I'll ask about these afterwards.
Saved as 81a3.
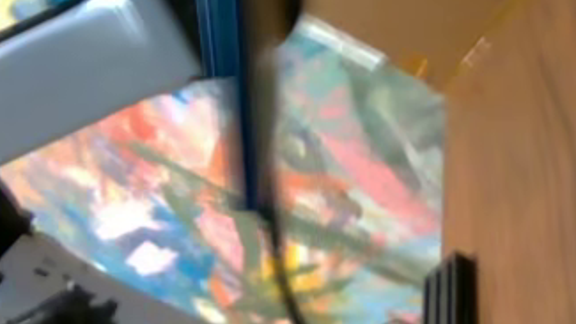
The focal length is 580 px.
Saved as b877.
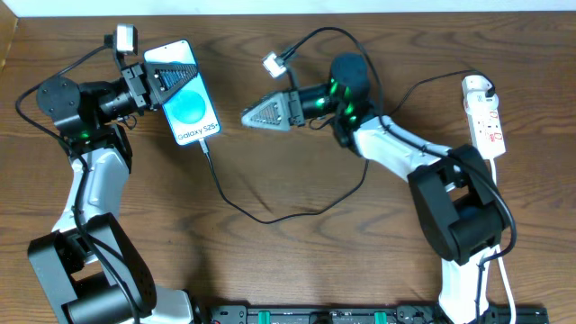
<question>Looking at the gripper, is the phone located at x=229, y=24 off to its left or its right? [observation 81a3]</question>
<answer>To center on the phone located at x=229, y=24, the arm must translate left.</answer>
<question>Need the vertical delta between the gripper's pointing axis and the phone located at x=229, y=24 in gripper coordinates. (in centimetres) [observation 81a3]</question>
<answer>Measured in the wrist cam image, the phone located at x=229, y=24's vertical distance from the end effector's aim line is 3.9 centimetres up.</answer>
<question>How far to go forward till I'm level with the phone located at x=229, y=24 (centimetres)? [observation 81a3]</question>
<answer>The phone located at x=229, y=24 lies ahead of the gripper tips, along the gripper axis, by 3.9 centimetres.</answer>
